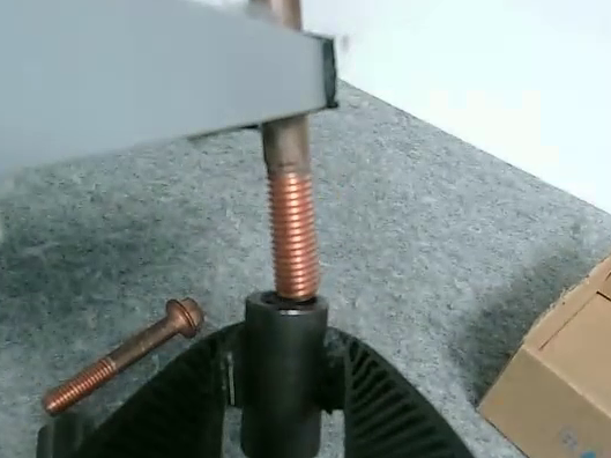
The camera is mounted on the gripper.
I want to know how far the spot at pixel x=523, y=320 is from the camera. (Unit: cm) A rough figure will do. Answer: 31 cm.
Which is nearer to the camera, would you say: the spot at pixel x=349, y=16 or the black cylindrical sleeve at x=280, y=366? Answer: The black cylindrical sleeve at x=280, y=366.
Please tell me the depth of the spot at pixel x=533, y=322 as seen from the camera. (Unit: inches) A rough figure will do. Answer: 12 in.
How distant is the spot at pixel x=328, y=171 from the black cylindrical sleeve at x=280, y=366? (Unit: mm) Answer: 296 mm.
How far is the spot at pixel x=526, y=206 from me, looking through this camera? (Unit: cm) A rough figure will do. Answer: 41 cm.
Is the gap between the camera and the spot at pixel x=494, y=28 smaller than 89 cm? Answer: Yes.
